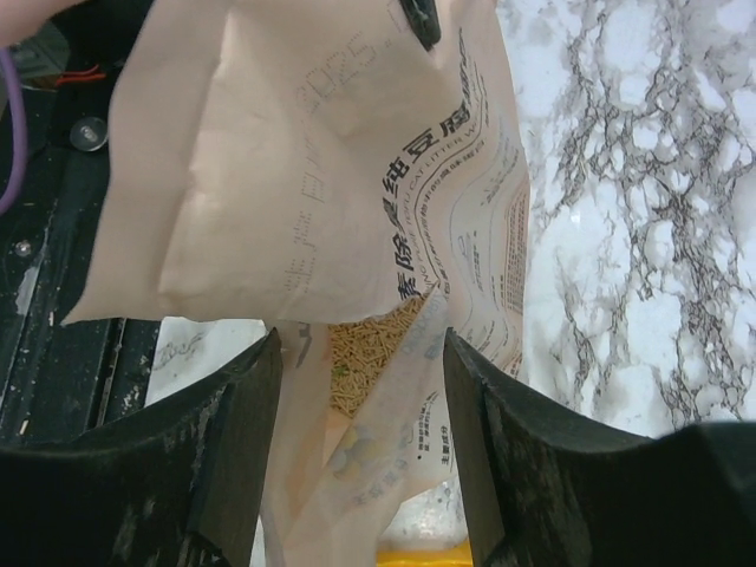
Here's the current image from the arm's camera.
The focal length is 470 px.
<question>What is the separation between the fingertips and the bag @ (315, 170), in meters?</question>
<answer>0.069 meters away.</answer>
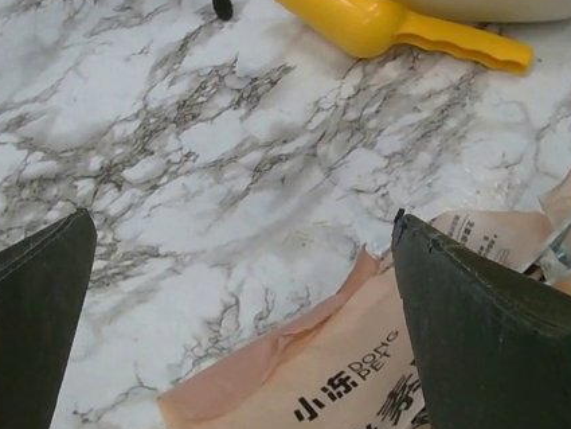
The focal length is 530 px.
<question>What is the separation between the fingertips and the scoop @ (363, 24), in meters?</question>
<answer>0.335 meters away.</answer>
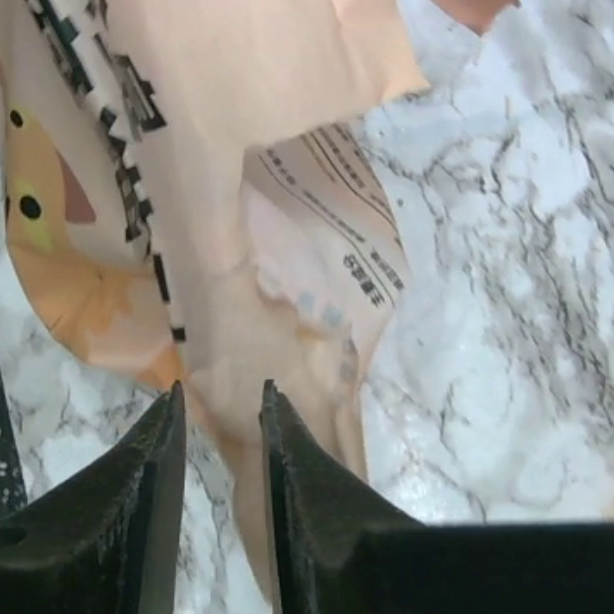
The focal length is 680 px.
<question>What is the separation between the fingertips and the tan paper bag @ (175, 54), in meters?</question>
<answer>0.082 meters away.</answer>
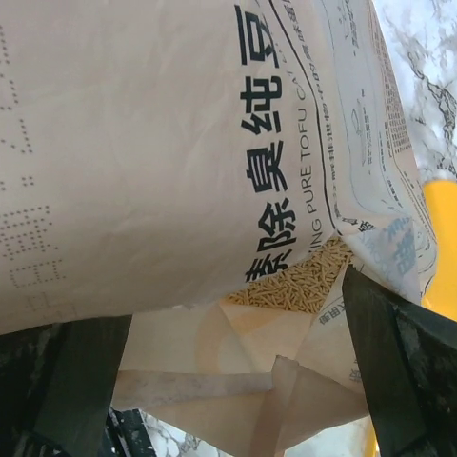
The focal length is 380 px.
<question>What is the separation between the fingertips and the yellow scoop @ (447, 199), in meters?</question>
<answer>0.190 meters away.</answer>
